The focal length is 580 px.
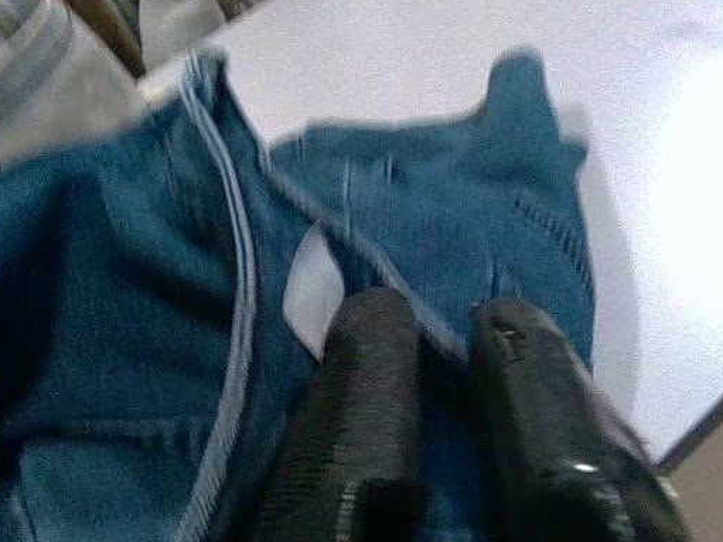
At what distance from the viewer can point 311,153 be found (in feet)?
1.02

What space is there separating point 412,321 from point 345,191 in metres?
0.10

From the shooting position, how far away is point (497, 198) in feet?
0.71

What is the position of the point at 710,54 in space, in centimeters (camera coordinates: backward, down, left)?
(-29.5, -11.6, -18.7)

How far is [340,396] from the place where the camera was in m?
0.07

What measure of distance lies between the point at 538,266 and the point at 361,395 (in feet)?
0.44

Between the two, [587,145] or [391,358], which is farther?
[587,145]

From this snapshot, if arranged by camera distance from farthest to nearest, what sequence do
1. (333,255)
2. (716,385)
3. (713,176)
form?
(713,176) > (716,385) > (333,255)

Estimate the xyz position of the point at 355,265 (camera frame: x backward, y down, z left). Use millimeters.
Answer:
(-116, -1, 1)

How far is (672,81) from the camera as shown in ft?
0.96

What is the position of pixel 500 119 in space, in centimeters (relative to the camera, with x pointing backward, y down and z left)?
(-26.8, -7.1, -6.5)

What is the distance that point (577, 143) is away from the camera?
0.927 ft

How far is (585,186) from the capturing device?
0.27m

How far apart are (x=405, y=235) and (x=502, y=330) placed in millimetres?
87

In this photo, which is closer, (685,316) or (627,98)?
(685,316)

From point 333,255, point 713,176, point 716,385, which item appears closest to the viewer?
point 333,255

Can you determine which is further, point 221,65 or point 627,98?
point 627,98

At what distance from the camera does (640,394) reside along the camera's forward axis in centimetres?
18.9

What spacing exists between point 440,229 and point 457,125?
0.17 m

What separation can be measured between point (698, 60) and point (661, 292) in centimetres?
16.1

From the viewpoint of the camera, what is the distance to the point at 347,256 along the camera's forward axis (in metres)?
0.12

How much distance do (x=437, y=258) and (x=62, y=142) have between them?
16.2 cm

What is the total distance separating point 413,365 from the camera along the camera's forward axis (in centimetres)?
7.3
